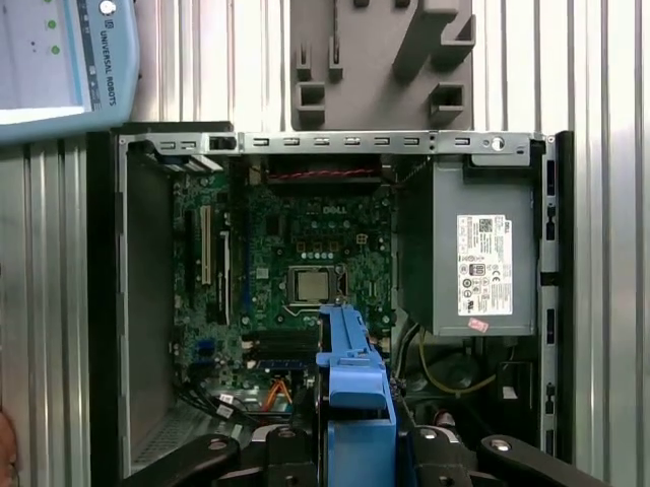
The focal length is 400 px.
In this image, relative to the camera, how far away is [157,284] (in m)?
0.399

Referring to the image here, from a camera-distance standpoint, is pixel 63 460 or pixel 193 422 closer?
pixel 193 422

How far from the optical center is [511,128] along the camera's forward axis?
46.3 cm

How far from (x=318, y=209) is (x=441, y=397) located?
0.250 meters

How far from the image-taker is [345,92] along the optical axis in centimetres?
45.4

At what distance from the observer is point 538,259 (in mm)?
303

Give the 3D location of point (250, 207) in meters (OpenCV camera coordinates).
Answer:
(-0.083, -0.045, 0.447)

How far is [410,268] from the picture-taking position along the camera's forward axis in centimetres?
39.6

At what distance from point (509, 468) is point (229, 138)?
26.3 cm

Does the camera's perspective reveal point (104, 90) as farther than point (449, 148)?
Yes

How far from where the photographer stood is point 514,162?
29.6 centimetres

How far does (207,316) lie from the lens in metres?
0.446

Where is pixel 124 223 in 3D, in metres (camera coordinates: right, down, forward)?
(-0.149, -0.018, 0.296)

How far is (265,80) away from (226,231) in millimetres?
195

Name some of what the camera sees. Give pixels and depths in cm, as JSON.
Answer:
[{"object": "white sticker", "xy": [482, 255], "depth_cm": 30.8}, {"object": "bracket", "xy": [350, 376], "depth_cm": 13.1}]

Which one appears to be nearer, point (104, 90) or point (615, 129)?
point (104, 90)

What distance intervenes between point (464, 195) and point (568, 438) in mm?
198

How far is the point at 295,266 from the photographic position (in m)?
0.443
